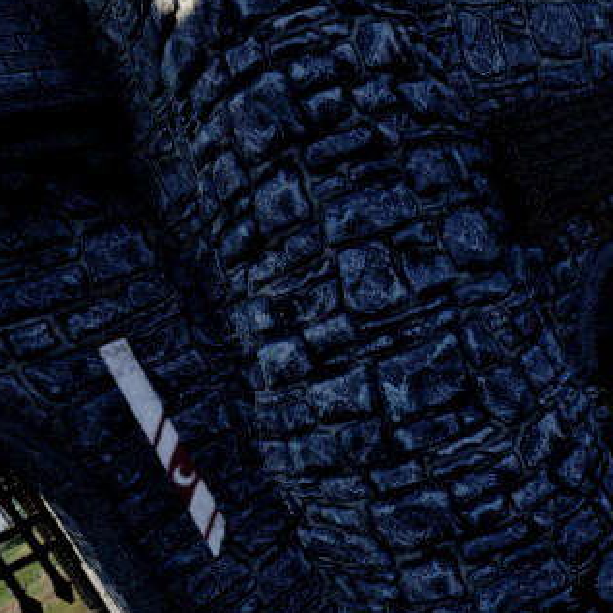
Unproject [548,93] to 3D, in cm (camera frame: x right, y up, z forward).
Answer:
(342, 294, 887)

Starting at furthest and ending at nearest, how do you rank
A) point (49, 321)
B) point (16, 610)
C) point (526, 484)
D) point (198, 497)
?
point (16, 610) > point (49, 321) > point (198, 497) > point (526, 484)

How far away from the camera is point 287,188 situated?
6.32 meters

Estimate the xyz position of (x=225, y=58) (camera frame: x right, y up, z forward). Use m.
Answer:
(-0.67, 2.21, 6.52)

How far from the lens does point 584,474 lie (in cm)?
623

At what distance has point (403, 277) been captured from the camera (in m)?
6.03

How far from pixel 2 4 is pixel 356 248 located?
5.00 metres

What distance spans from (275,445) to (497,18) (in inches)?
242

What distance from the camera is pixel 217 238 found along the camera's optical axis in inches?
299

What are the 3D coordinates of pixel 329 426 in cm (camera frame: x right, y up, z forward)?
(25, -125, 636)

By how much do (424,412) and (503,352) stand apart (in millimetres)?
1038

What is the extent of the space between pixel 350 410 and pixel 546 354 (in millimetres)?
2328

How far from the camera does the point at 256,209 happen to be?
21.5ft

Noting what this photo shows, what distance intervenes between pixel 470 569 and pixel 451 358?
2242 millimetres

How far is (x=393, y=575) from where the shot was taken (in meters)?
6.25

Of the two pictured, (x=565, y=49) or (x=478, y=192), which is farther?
(x=565, y=49)

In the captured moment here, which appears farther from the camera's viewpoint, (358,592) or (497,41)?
(497,41)

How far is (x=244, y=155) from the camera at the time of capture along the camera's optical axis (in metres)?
6.62

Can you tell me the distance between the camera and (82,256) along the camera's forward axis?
28.0 feet

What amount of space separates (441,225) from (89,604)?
9.44m

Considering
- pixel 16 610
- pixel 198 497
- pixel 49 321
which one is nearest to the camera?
pixel 198 497

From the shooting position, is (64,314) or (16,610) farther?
(16,610)

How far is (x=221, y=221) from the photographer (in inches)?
283
